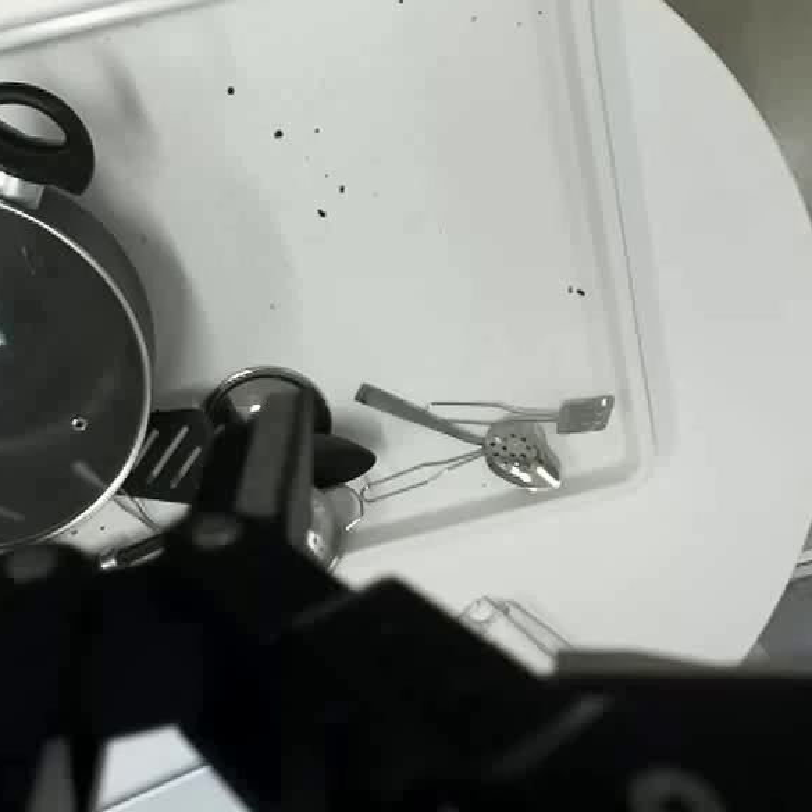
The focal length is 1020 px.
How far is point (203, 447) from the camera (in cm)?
74.2
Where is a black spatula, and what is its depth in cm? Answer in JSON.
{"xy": [175, 455], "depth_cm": 73.7}
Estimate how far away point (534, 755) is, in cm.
7.7
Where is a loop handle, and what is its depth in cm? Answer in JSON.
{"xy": [24, 132], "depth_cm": 62.1}
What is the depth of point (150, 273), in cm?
73.5
